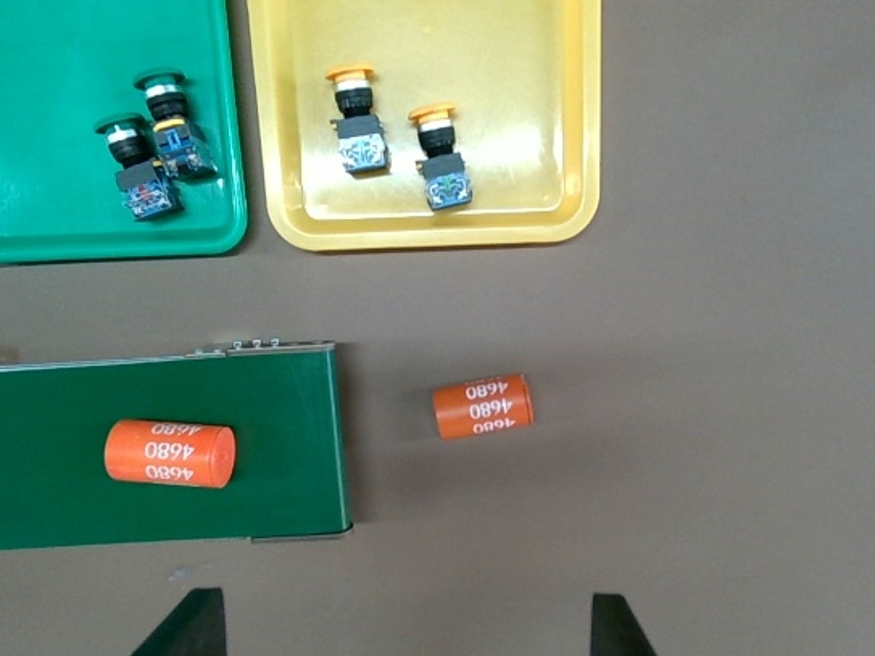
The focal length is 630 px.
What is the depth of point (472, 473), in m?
0.573
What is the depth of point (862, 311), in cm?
54.4
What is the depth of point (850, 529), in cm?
58.7
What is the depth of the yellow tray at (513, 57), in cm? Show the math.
Real span ≈ 26.5 cm
Edges: (260, 121), (598, 121)
Span in pixels = 598 - 260 = 338 px
Depth = focal length · real span / span in pixels = 630 · 26.5 / 338 = 49.4 cm
